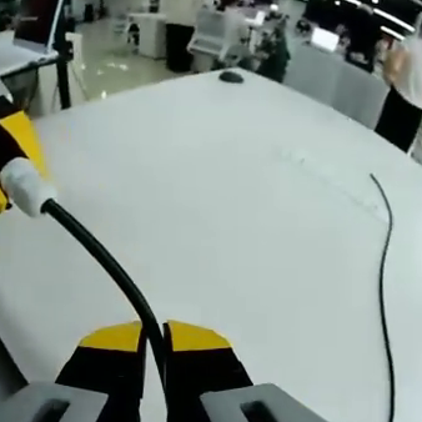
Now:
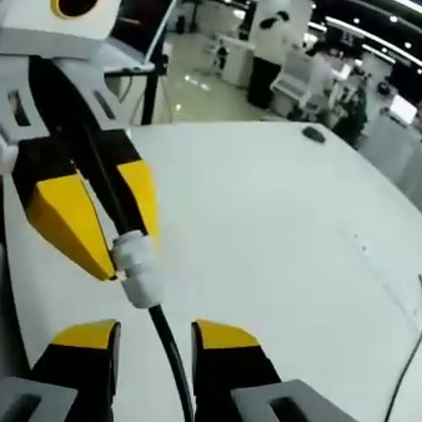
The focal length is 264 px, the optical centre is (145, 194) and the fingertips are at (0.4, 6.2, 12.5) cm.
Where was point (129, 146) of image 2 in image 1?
[8, 105]
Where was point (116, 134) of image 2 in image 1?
out of view
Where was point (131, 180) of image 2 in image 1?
[11, 128]
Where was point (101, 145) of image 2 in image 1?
out of view
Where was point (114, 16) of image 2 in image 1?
out of view
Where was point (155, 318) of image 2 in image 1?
[58, 217]
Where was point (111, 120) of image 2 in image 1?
out of view
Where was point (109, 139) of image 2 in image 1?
out of view
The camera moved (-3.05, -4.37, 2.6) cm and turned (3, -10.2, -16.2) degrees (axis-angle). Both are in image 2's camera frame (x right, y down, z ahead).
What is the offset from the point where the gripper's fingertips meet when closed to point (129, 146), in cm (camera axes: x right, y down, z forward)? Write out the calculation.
Same point in image 1: (8, 105)
Lens distortion: too large to triangulate
Depth ≈ 14.2 cm
Right of the camera = (x - centre x) * depth / focal length = (129 - 145) * 14.2 / 264 = -0.9 cm
Down from the camera = (y - centre y) * depth / focal length = (146 - 194) * 14.2 / 264 = -2.6 cm
Offset = (right, down, depth) - fingertips = (-0.9, -2.6, 14.2) - (0.4, 6.2, 12.5) = (-1.3, -8.8, 1.7) cm
Is that point where the fingertips would close? no
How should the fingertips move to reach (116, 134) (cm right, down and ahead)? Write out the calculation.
Same point in image 1: out of view, so can't triangulate
Depth ≈ 14.1 cm
Right of the camera = (x - centre x) * depth / focal length = (116 - 145) * 14.1 / 264 = -1.5 cm
Down from the camera = (y - centre y) * depth / focal length = (134 - 194) * 14.1 / 264 = -3.2 cm
Offset = (right, down, depth) - fingertips = (-1.5, -3.2, 14.1) - (0.4, 6.2, 12.5) = (-1.9, -9.4, 1.6) cm
Is that point where the fingertips would close? no
